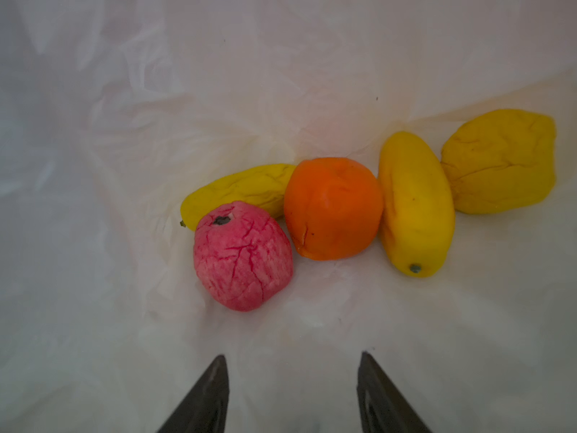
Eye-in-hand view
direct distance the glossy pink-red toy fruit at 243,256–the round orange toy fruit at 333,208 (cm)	6
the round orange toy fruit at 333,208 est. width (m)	0.07
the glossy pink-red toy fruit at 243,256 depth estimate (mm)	149
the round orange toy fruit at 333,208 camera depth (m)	0.16
